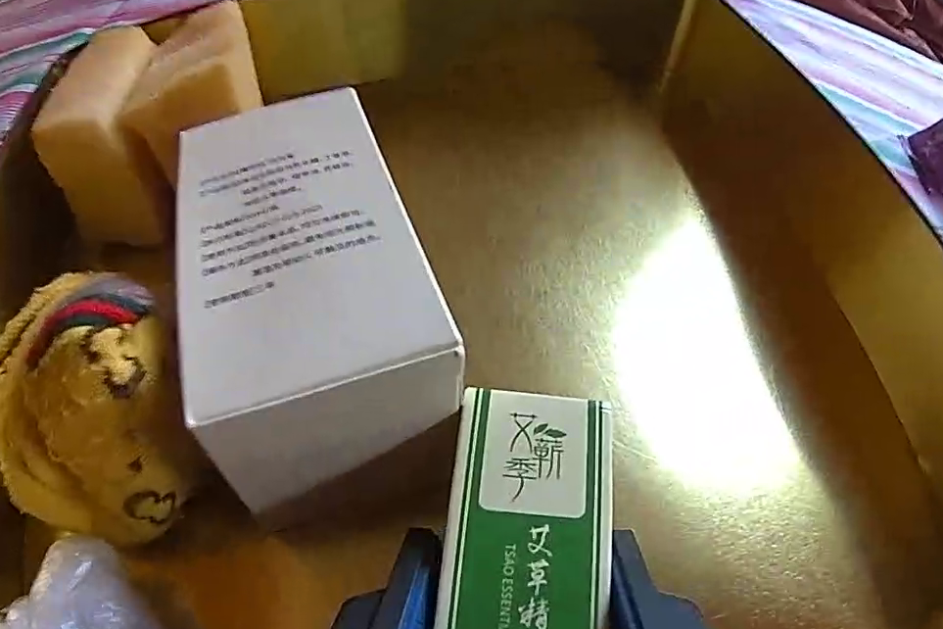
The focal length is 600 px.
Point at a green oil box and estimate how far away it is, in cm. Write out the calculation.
Position in the image: (521, 563)
Endpoints: (442, 567), (609, 582)
Apparent size = √((609 - 442)² + (582 - 567)²) = 168 px
True size ≈ 2.8 cm
Distance from the camera = focal length · true size / apparent size = 600 · 2.8 / 168 = 10.0 cm
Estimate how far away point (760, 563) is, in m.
0.147
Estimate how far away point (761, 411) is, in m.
0.170
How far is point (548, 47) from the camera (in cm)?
23.3
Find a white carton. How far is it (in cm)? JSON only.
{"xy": [308, 299], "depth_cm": 10.4}
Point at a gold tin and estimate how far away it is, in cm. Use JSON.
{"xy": [875, 212], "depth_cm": 16.5}
